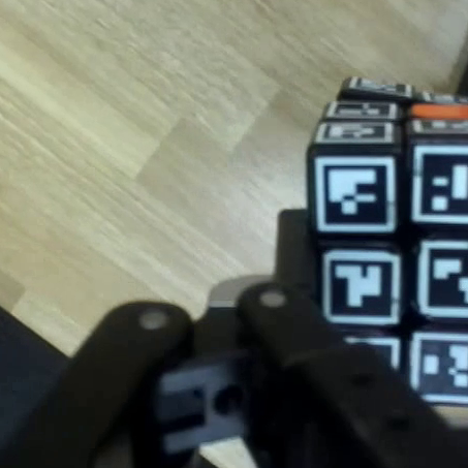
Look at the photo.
With the wrist camera held in place, toward which side should the small cube at (353, 157) be moved to centre it horizontally in the image? Answer: Left.
Would a 0.034 m gap between the fingers be too small for the small cube at (353, 157)? Answer: No.
